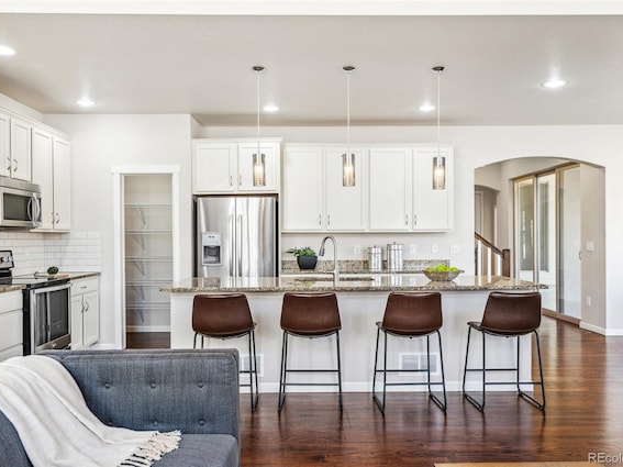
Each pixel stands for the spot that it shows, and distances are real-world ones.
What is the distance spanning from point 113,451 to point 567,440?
2748 mm

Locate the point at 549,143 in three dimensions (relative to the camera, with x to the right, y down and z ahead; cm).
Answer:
(311, -117, 602)

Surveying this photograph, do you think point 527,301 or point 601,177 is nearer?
point 527,301

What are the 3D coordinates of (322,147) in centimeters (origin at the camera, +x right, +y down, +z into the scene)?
(13, -105, 565)

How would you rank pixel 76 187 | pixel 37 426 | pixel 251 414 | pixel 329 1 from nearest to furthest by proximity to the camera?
pixel 37 426 < pixel 329 1 < pixel 251 414 < pixel 76 187

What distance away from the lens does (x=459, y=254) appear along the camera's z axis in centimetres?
598

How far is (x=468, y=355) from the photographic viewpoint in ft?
12.9

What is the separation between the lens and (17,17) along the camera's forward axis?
2900 mm

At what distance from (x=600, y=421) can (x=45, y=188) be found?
5367 mm

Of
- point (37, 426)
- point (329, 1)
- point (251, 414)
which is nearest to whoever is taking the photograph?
point (37, 426)

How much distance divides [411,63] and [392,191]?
2.15 m

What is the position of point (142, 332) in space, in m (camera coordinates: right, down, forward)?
(-2.35, 1.37, 6.36)

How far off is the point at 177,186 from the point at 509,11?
381 centimetres

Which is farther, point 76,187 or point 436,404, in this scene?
point 76,187

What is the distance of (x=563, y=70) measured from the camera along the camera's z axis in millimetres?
3940

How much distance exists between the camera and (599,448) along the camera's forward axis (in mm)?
2865

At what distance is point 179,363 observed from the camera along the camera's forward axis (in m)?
2.11

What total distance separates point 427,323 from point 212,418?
1.87 metres

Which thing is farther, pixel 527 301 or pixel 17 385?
pixel 527 301

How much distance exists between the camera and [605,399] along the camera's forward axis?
371 cm

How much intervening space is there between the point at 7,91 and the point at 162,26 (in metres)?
2.48

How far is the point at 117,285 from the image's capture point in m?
5.30

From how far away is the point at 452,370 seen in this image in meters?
3.93
